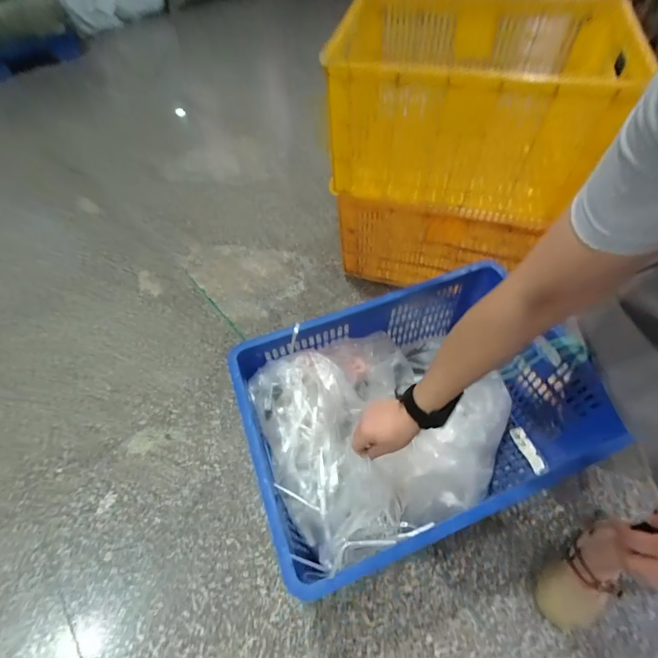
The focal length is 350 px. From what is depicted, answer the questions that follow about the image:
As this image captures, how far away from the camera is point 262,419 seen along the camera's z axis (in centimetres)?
65.2

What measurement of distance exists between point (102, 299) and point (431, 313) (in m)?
1.065

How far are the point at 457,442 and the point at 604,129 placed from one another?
0.641m

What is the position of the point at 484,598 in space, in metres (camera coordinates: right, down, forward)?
(0.297, 0.514, 0.675)

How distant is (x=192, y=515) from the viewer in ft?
2.594

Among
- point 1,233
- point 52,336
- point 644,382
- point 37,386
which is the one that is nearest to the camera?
point 644,382

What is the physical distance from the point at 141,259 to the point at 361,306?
0.964m

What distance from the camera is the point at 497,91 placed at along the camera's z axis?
653 mm

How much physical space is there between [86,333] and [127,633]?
803 millimetres

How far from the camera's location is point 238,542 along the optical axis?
0.756 meters

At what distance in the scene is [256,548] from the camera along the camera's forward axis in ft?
2.449

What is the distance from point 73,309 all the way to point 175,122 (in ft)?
5.957

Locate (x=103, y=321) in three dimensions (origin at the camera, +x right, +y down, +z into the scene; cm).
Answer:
(-71.6, -2.3, 112.3)

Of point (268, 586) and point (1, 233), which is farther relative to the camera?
point (1, 233)

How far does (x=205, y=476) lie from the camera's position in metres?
0.836

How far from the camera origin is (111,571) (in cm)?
73.6

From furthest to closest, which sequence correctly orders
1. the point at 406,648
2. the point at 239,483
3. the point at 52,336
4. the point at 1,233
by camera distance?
the point at 1,233 > the point at 52,336 > the point at 239,483 > the point at 406,648

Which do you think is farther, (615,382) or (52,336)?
(52,336)

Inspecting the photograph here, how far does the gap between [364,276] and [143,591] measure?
0.954 meters

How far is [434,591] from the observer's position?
68.6 cm

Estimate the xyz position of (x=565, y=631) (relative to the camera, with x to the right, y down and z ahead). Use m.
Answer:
(0.426, 0.545, 0.638)

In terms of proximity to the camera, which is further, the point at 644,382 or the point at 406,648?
the point at 406,648

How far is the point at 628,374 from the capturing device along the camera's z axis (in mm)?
544
